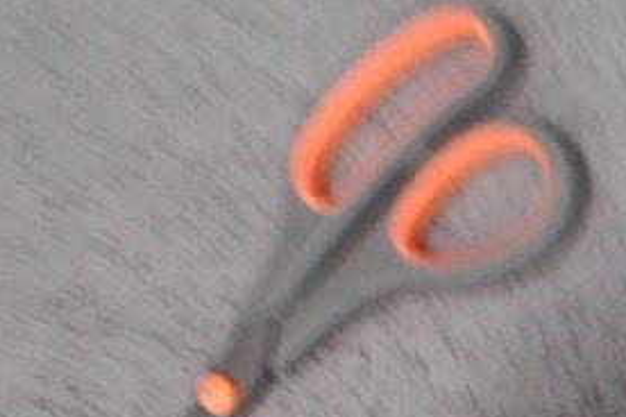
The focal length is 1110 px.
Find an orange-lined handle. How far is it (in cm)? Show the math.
Position in the image: (441, 28)
Edges: (294, 186), (472, 11)
Size in the image = sqrt((472 - 294)**2 + (186 - 11)**2) = 250 px
Real size ~ 6.4 cm
Distance = focal length * real size / size in the image = 1110 * 6.4 / 250 = 28.4 cm
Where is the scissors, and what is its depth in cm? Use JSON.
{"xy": [357, 243], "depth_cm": 28.9}
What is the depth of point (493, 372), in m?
0.263
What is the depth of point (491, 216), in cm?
27.3
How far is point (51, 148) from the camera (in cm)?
35.4
